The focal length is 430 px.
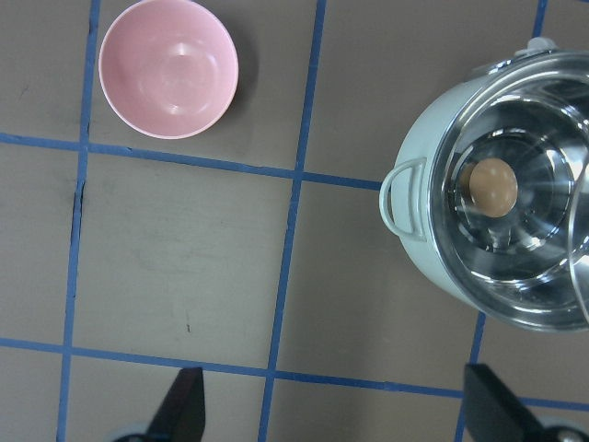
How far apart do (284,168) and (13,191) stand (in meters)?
0.30

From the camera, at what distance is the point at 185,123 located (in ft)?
1.46

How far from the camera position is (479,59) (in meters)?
0.47

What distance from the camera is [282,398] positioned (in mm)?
510

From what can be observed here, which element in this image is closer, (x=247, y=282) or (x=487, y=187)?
(x=487, y=187)

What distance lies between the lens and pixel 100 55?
16.10 inches

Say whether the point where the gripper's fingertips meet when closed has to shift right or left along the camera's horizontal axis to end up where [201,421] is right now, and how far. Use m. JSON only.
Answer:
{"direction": "left", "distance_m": 0.044}

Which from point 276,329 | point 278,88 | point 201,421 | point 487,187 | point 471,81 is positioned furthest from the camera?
point 276,329

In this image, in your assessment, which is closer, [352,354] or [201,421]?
[201,421]

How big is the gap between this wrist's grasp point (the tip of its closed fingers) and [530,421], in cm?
7.0

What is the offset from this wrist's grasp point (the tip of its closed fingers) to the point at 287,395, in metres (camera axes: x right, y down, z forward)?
(-0.025, 0.151, 0.349)

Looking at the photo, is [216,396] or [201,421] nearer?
[201,421]

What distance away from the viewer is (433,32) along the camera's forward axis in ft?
1.53

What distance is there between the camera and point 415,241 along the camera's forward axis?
0.40 meters

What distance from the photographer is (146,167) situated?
18.73 inches

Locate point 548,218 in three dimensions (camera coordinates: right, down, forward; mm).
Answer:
(262, -2, 446)

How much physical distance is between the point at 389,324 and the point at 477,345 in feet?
0.36

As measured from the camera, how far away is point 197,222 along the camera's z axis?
484mm

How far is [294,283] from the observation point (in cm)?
49.5

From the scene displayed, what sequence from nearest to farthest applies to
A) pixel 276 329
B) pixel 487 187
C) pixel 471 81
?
pixel 471 81 → pixel 487 187 → pixel 276 329

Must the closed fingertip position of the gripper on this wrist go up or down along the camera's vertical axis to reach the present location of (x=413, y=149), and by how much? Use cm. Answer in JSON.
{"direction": "up", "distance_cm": 12.5}

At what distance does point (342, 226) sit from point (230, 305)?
15.9 cm

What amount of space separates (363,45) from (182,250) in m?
0.30

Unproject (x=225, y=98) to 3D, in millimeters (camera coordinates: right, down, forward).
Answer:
(-74, -123, 429)

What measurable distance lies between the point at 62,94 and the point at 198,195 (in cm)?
18.3

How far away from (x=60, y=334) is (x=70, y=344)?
0.054 feet

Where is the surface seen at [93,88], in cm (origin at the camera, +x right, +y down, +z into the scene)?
(-22.4, -14.4, 46.5)
